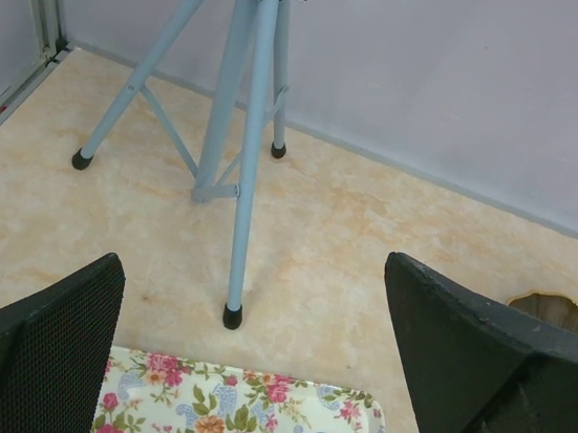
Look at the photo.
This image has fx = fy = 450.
**Question:** Say the depth of point (144, 195). Round it.
**Answer:** Around 0.51 m.

**Question:** Say the depth of point (108, 141). Round it.
**Answer:** Around 0.53 m.

**Question:** Say the depth of point (119, 193). Round it.
**Answer:** Around 0.50 m.

**Question:** Say the depth of point (44, 258). Round it.
**Answer:** Around 0.43 m.

**Question:** Say the depth of point (295, 265). Round it.
**Answer:** Around 0.52 m.

**Question:** Say the depth of point (62, 95). Round it.
**Answer:** Around 0.55 m.

